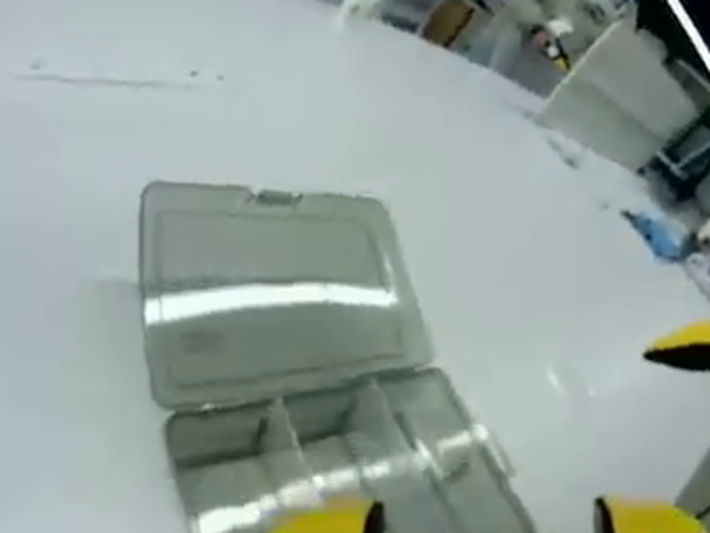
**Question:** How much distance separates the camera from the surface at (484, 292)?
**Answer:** 41.7 centimeters

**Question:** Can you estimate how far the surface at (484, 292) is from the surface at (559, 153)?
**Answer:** 73.0 centimeters

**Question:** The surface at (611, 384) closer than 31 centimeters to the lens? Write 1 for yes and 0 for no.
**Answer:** 0

